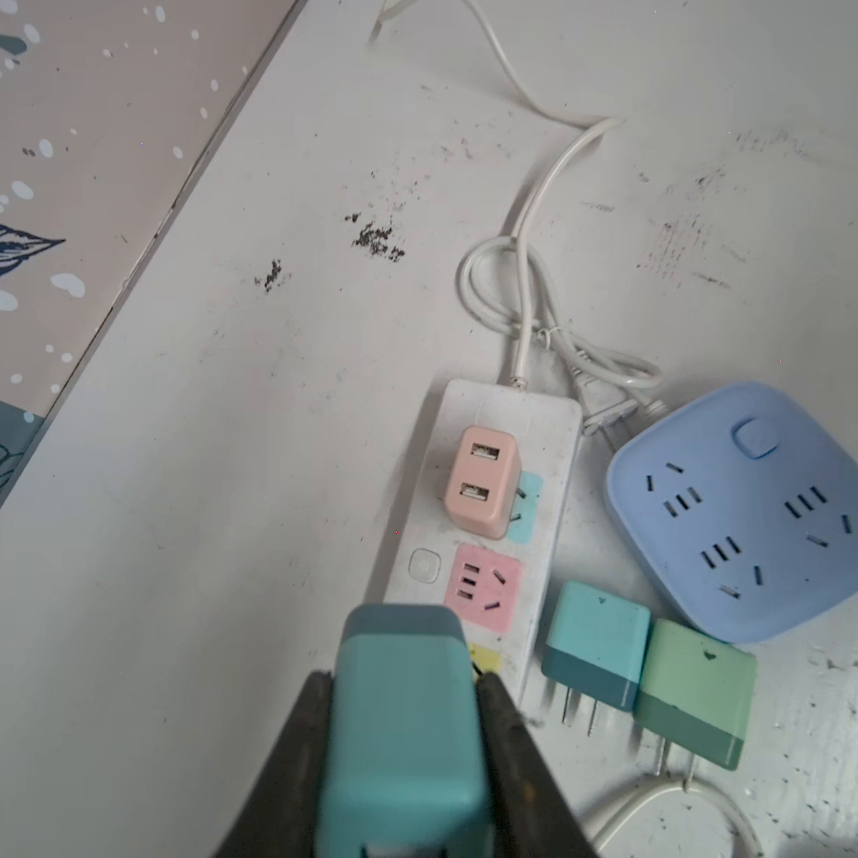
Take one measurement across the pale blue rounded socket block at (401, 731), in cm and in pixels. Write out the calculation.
Real size ~ 2.4 cm
Endpoints: (329, 731), (480, 731)
Size in pixels = 480 - 329 = 151 px
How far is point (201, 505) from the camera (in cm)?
34.8
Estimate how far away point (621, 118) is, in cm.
34.4
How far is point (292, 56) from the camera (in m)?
0.488
